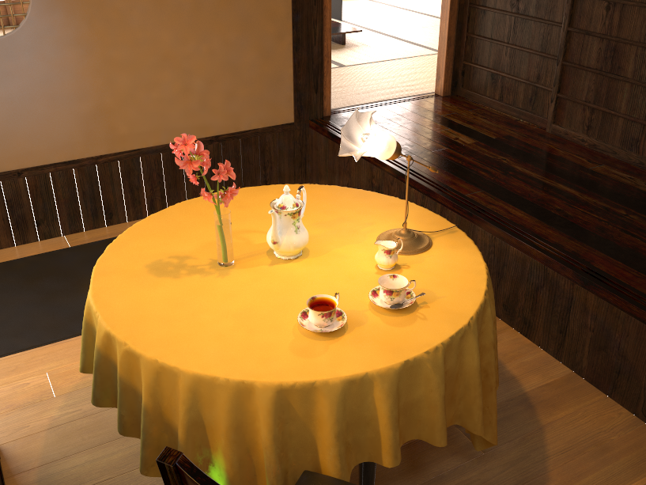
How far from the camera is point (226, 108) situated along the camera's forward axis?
4233 millimetres

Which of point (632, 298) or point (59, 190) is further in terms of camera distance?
point (59, 190)

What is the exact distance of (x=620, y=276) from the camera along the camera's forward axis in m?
2.77

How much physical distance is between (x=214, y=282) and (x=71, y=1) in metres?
2.12

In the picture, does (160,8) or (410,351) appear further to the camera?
(160,8)

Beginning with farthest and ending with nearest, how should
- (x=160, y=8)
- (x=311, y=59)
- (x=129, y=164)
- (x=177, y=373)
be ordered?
1. (x=311, y=59)
2. (x=129, y=164)
3. (x=160, y=8)
4. (x=177, y=373)

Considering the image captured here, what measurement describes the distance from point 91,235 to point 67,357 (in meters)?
1.18

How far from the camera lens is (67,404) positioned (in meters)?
2.76

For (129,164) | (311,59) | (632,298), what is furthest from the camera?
(311,59)

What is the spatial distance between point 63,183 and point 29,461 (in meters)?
1.86

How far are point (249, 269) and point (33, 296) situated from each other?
1664mm

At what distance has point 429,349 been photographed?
1917 millimetres

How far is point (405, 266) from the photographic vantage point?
7.63 ft

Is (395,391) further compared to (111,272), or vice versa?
(111,272)

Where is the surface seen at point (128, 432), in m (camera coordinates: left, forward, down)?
(0.57, 2.07, 0.56)

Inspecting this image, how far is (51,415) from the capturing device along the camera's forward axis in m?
2.70

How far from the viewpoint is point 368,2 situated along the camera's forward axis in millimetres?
8722

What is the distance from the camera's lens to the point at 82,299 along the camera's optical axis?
3.43 metres

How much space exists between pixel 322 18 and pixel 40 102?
1718 mm

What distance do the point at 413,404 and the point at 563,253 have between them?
1.30m

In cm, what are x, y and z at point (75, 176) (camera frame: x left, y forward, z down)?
(139, 394, -37)

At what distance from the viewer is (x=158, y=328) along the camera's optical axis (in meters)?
2.00

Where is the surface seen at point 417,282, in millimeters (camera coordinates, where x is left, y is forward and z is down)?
(-300, 2230, 128)
